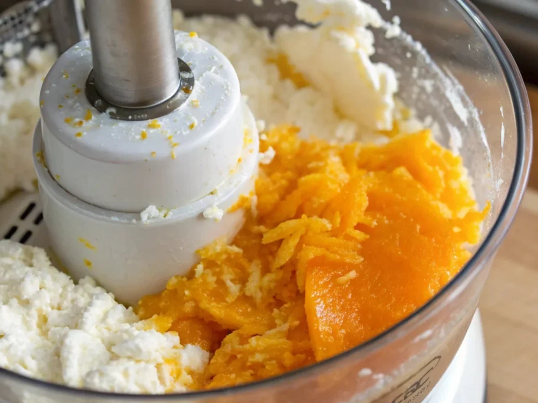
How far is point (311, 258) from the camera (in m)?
0.283
